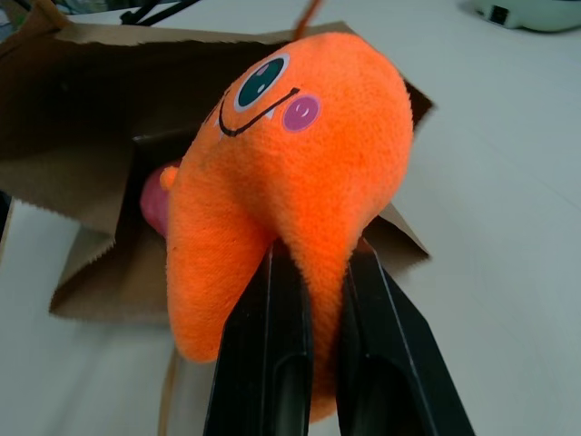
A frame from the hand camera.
deeper of the spot at column 230, row 90 and the orange plush toy near column 271, row 182:
spot at column 230, row 90
the spot at column 334, row 219 camera distance (cm):
8
camera range to the spot at column 322, row 150 (cm):
8
front-most of the spot at column 371, row 295, the spot at column 199, row 138:
spot at column 371, row 295
est. distance the spot at column 371, row 295 to the spot at column 334, row 219 (cm):
2
real distance the spot at column 298, row 236 to the spot at column 322, row 150 (cm):
2
the orange plush toy near column 271, row 182 distance from the spot at column 143, row 195 (cm):
15
